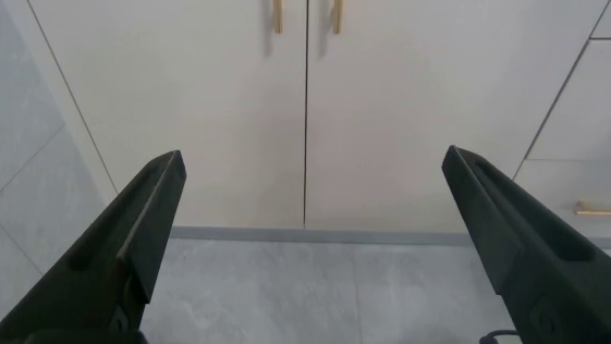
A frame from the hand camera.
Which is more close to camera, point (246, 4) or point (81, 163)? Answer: Point (246, 4).
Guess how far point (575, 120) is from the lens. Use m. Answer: 0.616 m.
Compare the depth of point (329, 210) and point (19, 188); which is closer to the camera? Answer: Point (19, 188).
